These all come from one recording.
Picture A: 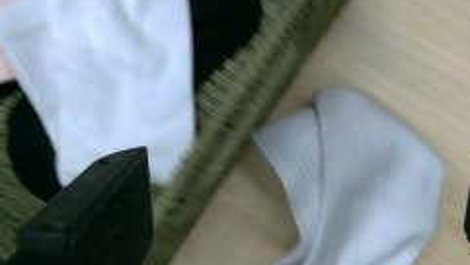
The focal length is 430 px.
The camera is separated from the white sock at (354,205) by 0.252 m.
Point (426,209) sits 0.249 m from the camera.
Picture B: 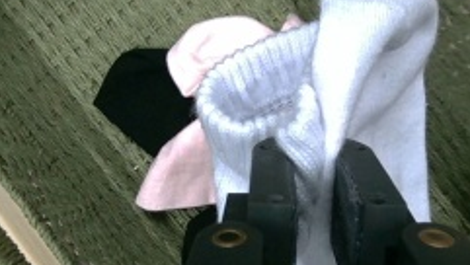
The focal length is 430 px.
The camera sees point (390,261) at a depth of 0.073 m.
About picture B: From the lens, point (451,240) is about 0.066 m away.
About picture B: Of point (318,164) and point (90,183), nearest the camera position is point (318,164).
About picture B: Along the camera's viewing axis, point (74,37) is 0.330 m out.
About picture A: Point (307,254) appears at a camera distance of 0.242 m.
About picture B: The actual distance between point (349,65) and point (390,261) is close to 0.042 m.
